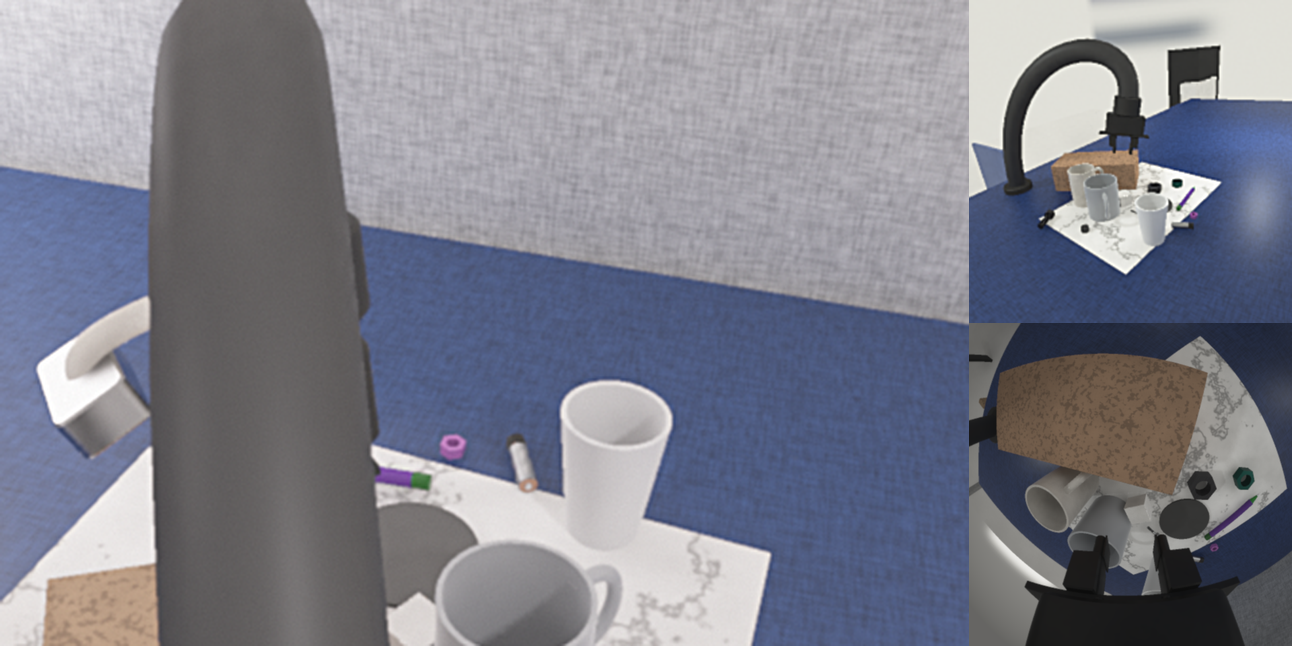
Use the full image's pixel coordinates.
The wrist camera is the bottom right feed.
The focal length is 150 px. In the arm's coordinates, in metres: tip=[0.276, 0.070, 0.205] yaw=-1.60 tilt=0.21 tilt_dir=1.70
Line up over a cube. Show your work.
Cube: pixel (1138, 509)
Spot straight below the gripper: (1147, 478)
Gap right in the image ~ -0.009 m
Gap up in the image ~ -0.037 m
Image right, in the arm's axes = (cos(yaw), sin(yaw)) = (cos(-1.60), sin(-1.60)) = (-0.029, -1.000)
Image up, in the arm's axes = (-sin(yaw), cos(yaw)) = (1.000, -0.029)
Move = gap right * image right + gap up * image up = -0.009 * (-0.029, -1.000) + (-0.037) * (1.000, -0.029) = (-0.037, 0.010) m
Goal = tip + move = (0.276, 0.070) + (-0.037, 0.010) = (0.239, 0.080) m
Length of the move = sqrt((-0.037)**2 + 0.010**2) = 0.038 m
Lined up to begin with (within 0.02 m)? 0.038 >= 0.02, so no
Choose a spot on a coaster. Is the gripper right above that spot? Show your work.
Coaster: pixel (1184, 519)
Spot straight below the gripper: (1147, 478)
Gap right in the image ~ 0.069 m
Gap up in the image ~ -0.072 m
Image right, in the arm's axes = (cos(yaw), sin(yaw)) = (cos(-1.60), sin(-1.60)) = (-0.029, -1.000)
Image up, in the arm's axes = (-sin(yaw), cos(yaw)) = (1.000, -0.029)
Move = gap right * image right + gap up * image up = 0.069 * (-0.029, -1.000) + (-0.072) * (1.000, -0.029) = (-0.074, -0.067) m
Goal = tip + move = (0.276, 0.070) + (-0.074, -0.067) = (0.202, 0.003) m
Length of the move = sqrt((-0.074)**2 + (-0.067)**2) = 0.100 m
Lined up (within 0.02 m)? 0.100 >= 0.02, so no
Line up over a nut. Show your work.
Nut: pixel (1206, 490)
Spot straight below the gripper: (1147, 478)
Gap right in the image ~ 0.094 m
Gap up in the image ~ -0.008 m
Image right, in the arm's axes = (cos(yaw), sin(yaw)) = (cos(-1.60), sin(-1.60)) = (-0.029, -1.000)
Image up, in the arm's axes = (-sin(yaw), cos(yaw)) = (1.000, -0.029)
Move = gap right * image right + gap up * image up = 0.094 * (-0.029, -1.000) + (-0.008) * (1.000, -0.029) = (-0.011, -0.094) m
Goal = tip + move = (0.276, 0.070) + (-0.011, -0.094) = (0.265, -0.024) m
Length of the move = sqrt((-0.011)**2 + (-0.094)**2) = 0.095 m
Lined up to begin with (within 0.02 m)? 0.095 >= 0.02, so no
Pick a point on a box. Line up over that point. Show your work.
Box: pixel (1103, 415)
Spot straight below the gripper: (1147, 478)
Gap right in the image ~ -0.034 m
Gap up in the image ~ 0.096 m
Image right, in the arm's axes = (cos(yaw), sin(yaw)) = (cos(-1.60), sin(-1.60)) = (-0.029, -1.000)
Image up, in the arm's axes = (-sin(yaw), cos(yaw)) = (1.000, -0.029)
Move = gap right * image right + gap up * image up = -0.034 * (-0.029, -1.000) + 0.096 * (1.000, -0.029) = (0.097, 0.031) m
Goal = tip + move = (0.276, 0.070) + (0.097, 0.031) = (0.373, 0.101) m
Length of the move = sqrt(0.097**2 + 0.031**2) = 0.102 m
Lined up to begin with (within 0.02 m)? 0.102 >= 0.02, so no
